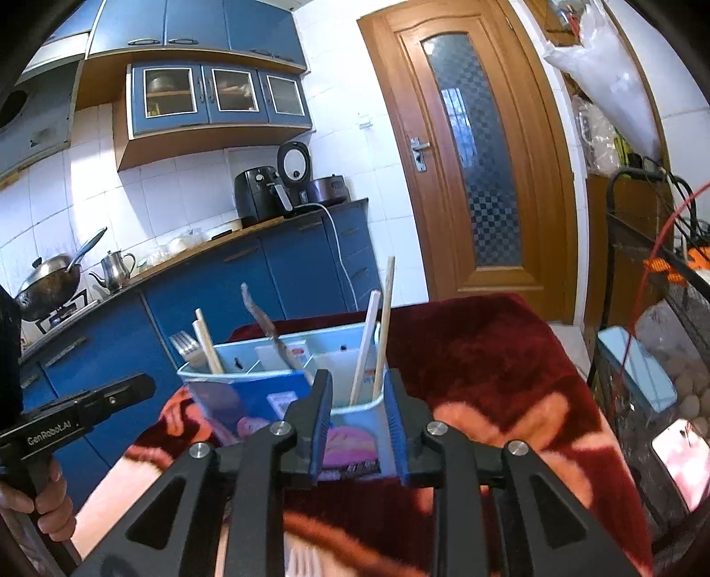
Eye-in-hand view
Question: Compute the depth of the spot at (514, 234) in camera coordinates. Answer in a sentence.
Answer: The spot at (514, 234) is at a depth of 114.7 centimeters.

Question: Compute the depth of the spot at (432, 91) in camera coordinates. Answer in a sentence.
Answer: The spot at (432, 91) is at a depth of 98.2 centimeters.

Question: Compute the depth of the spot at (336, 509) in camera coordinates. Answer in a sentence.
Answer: The spot at (336, 509) is at a depth of 17.1 centimeters.

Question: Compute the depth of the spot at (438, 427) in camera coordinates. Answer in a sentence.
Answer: The spot at (438, 427) is at a depth of 7.5 centimeters.

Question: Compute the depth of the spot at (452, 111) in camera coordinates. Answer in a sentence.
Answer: The spot at (452, 111) is at a depth of 99.9 centimeters.

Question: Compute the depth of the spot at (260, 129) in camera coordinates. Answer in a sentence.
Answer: The spot at (260, 129) is at a depth of 112.9 centimeters.

